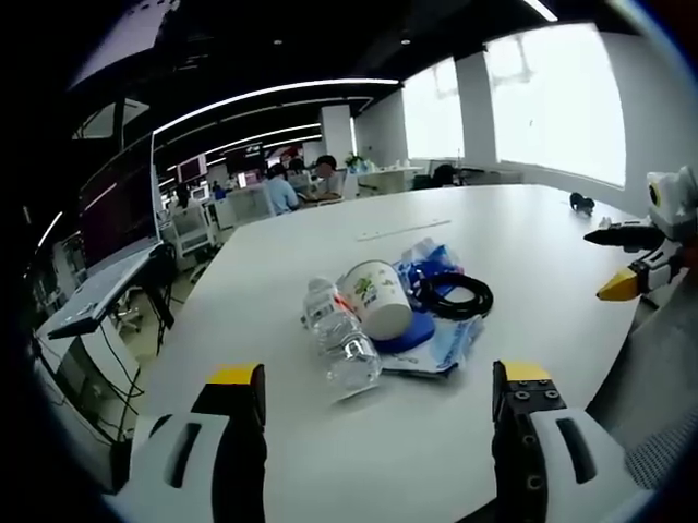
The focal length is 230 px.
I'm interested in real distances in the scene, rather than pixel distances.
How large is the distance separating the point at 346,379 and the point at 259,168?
344.7 cm

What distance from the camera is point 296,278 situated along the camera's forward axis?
44.2cm

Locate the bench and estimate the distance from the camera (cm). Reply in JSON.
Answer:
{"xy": [513, 251], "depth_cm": 44.7}

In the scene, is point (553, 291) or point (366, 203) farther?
point (366, 203)

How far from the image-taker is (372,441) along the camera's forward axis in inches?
6.19

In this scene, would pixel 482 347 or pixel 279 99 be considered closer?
pixel 482 347

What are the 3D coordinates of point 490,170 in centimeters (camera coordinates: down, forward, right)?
(-118.2, 233.1, 142.7)

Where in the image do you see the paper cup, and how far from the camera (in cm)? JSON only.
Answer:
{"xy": [376, 298], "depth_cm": 24.0}

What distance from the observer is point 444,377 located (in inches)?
7.88

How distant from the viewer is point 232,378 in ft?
0.27

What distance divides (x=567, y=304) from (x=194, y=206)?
3015 millimetres

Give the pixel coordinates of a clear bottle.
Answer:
(340, 338)

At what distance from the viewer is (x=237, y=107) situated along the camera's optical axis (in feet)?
10.70

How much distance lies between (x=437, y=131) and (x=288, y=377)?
158.19 inches

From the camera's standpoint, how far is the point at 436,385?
0.20 m

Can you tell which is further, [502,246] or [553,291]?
[502,246]

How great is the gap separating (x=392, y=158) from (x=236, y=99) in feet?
11.63

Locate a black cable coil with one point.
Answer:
(455,294)

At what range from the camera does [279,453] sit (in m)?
0.14

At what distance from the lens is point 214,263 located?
23.16 inches

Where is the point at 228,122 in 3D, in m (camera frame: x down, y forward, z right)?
(-3.226, 3.592, -3.153)
